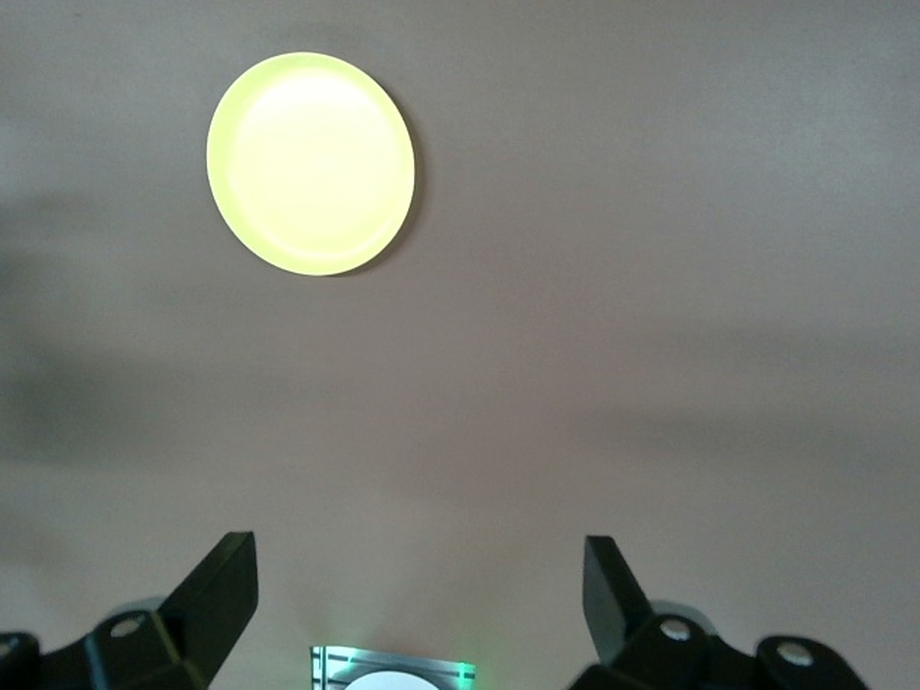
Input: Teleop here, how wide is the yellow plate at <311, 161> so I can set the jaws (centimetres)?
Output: 18.3
